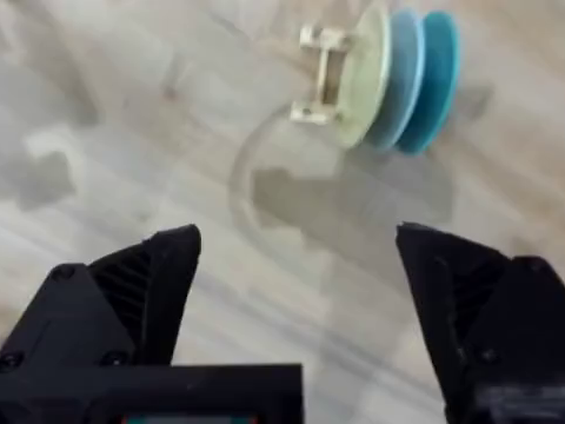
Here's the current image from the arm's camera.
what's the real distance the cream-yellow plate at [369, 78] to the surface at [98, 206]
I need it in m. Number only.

0.295

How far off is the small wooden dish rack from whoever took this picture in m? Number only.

0.397

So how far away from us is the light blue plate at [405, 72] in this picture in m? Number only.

0.299

